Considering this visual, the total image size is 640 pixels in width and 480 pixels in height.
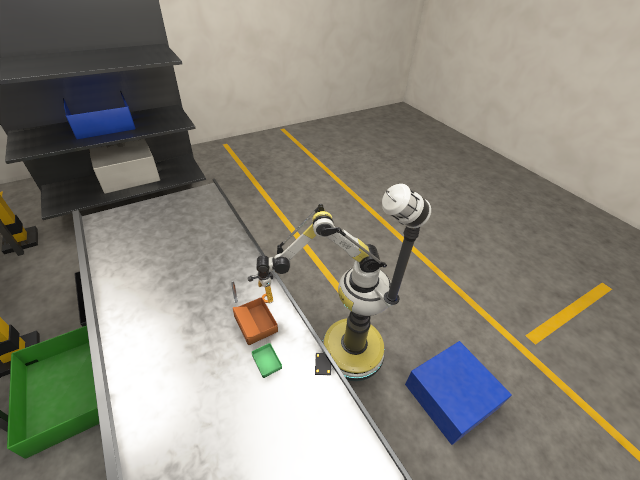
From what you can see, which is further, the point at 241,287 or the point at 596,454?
the point at 596,454

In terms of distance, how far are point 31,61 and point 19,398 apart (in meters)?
2.606

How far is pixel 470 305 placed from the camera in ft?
10.512

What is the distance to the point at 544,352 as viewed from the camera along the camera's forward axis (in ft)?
9.455

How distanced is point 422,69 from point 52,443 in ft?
22.445

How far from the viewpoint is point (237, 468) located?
57.11 inches

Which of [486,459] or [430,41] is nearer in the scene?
[486,459]

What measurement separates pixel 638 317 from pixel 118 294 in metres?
4.308

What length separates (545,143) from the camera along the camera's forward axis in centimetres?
477.2

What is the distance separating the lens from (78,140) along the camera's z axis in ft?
10.274

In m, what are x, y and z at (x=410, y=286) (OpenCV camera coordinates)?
(0.871, 0.448, 3.338)

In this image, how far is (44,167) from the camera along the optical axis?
138.74 inches

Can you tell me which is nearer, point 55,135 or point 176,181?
point 55,135

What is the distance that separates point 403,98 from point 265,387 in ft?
21.101

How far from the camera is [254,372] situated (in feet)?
5.769

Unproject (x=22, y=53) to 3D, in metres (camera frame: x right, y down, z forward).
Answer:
(-2.518, -1.578, 2.934)

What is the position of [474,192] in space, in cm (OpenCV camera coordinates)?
(204.2, -62.8, 458.1)

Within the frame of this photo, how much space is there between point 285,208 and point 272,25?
262.1 centimetres

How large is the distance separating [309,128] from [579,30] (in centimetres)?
367.3

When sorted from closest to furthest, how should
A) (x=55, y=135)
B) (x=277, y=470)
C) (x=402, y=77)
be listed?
(x=277, y=470) < (x=55, y=135) < (x=402, y=77)

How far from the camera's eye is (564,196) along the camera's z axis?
4.614 m

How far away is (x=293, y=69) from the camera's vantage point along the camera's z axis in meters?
5.253

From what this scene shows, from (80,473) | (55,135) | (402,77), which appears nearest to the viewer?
(80,473)
